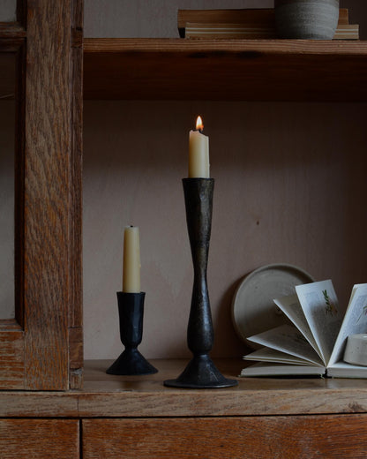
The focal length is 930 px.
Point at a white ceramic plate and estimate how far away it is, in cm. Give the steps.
Position in the image: (262, 297)
Endpoints: (236, 331), (292, 265)
Size in pixels = sqrt((292 - 236)^2 + (331 - 265)^2) = 87 px
Physical size ≈ 12.2 cm
Distance from the camera = focal length * physical size / size in pixels = 930 * 12.2 / 87 = 130.4 cm
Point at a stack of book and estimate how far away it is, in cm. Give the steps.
Position in the image: (244, 24)
Endpoints: (177, 22), (357, 27)
Size in pixels = sqrt((357 - 177)^2 + (27 - 22)^2) = 180 px
Physical size ≈ 21.9 cm
Distance from the camera = focal length * physical size / size in pixels = 930 * 21.9 / 180 = 113.2 cm
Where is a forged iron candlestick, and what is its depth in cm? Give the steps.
Position in the image: (199, 291)
Endpoints: (198, 178), (201, 387)
Size in pixels = sqrt((201 - 198)^2 + (387 - 178)^2) = 209 px
Physical size ≈ 23.7 cm
Distance from the camera = focal length * physical size / size in pixels = 930 * 23.7 / 209 = 105.5 cm
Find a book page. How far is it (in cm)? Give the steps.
Position in the image: (321, 314)
Endpoints: (314, 282), (328, 361)
Size in pixels = sqrt((328 - 314)^2 + (361 - 282)^2) = 80 px
Physical size ≈ 10.1 cm
Distance from the camera = focal length * physical size / size in pixels = 930 * 10.1 / 80 = 117.4 cm
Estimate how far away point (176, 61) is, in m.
1.126
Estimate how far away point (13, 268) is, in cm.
102.1
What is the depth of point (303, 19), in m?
1.104
